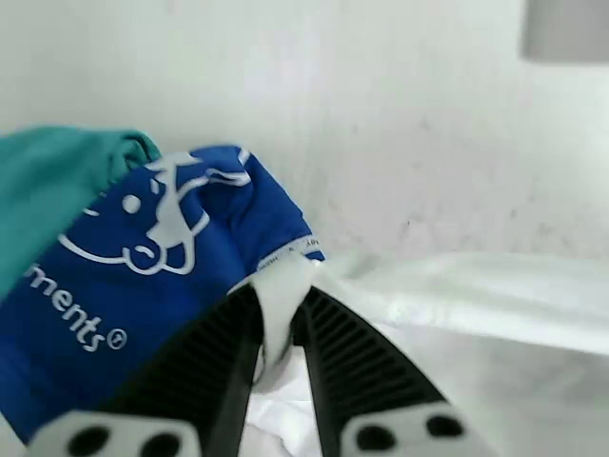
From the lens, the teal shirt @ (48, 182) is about 11 inches away.
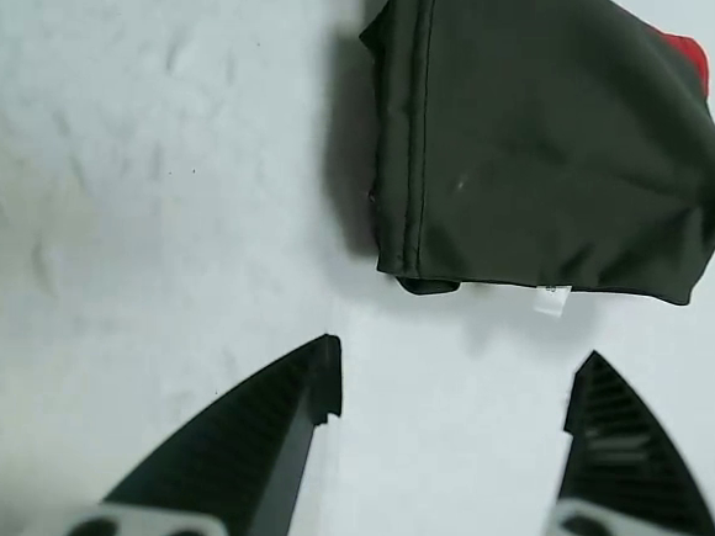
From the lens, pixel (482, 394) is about 11 inches away.
